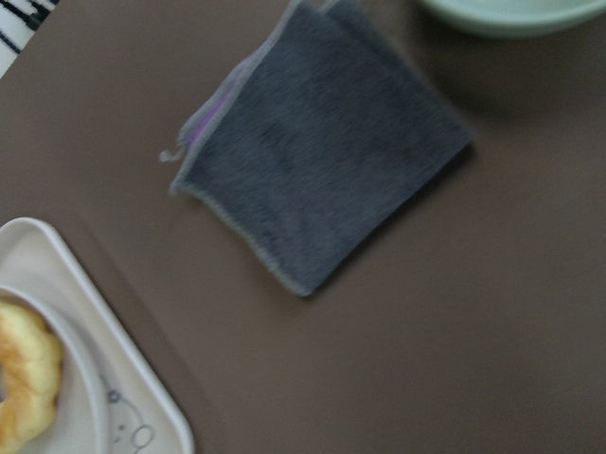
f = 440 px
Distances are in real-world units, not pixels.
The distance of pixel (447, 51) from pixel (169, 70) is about 17.3 cm.
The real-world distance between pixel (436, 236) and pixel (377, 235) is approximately 3.1 cm.
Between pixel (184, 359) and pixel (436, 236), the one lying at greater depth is pixel (184, 359).
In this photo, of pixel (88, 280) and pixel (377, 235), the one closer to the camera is pixel (377, 235).
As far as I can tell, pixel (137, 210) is 29.2 cm from the camera.
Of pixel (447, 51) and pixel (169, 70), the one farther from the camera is pixel (169, 70).
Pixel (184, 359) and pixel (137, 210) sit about 10.3 cm from each other.
